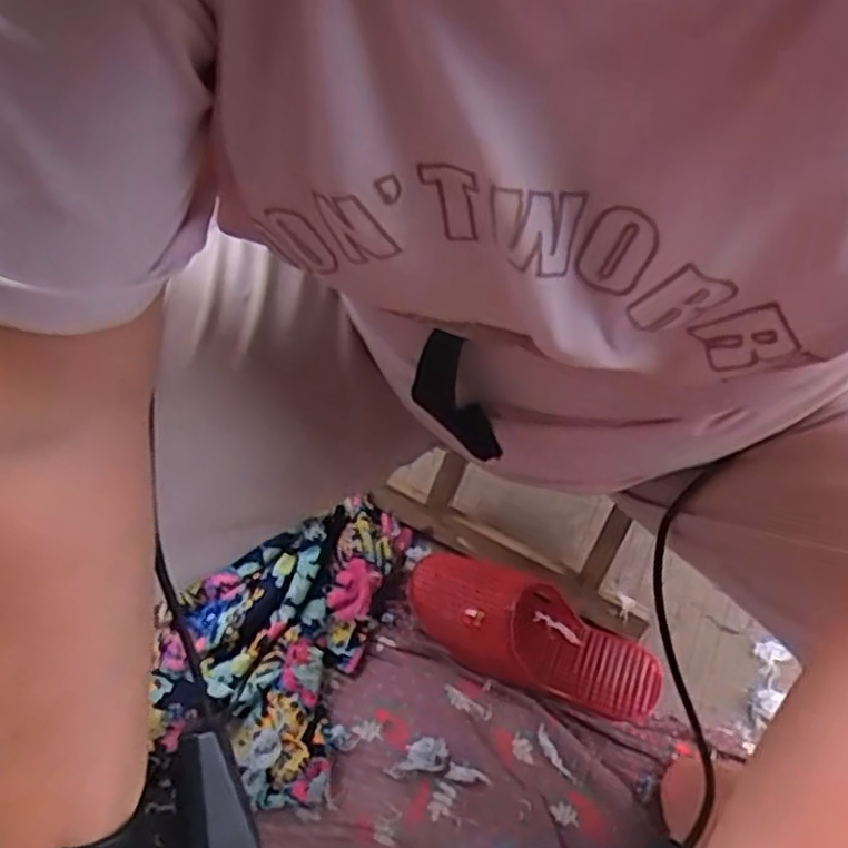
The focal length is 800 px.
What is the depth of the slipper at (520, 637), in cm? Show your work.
Edge pixels: (407, 586), (662, 687)
Real span across the line of sight ≈ 24.7 cm
Apparent span = √((662 − 407)² + (687 − 586)²) = 274 px
Depth = focal length × real span ÷ apparent span = 800 × 24.7 ÷ 274 = 72.1 cm
